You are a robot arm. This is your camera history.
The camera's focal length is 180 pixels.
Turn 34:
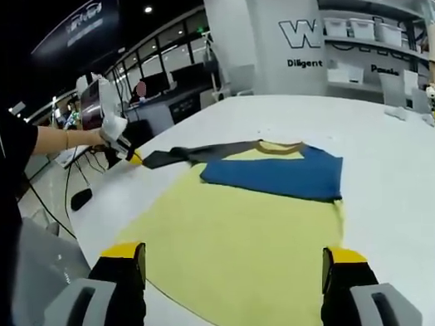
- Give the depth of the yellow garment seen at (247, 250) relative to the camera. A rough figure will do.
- About 224 mm.
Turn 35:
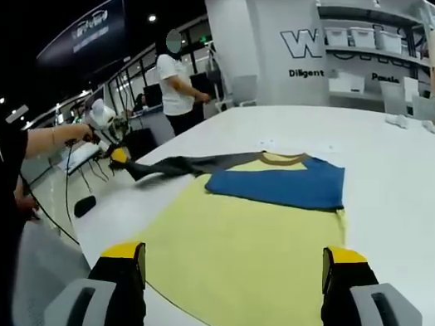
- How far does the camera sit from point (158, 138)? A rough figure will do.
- The camera is 2486 mm from point (158, 138).
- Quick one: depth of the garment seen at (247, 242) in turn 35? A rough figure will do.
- Depth: 252 mm.
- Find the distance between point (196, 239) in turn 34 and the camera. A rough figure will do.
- Looks like 260 mm.
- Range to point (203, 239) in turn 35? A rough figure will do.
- I'd estimate 276 mm.
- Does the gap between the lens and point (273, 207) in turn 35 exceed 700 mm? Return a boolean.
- false
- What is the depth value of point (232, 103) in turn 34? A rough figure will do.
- 1013 mm, roughly.
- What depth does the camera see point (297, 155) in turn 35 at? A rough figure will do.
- Close to 441 mm.
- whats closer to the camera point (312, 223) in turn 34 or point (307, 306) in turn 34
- Point (307, 306) in turn 34 is closer to the camera.
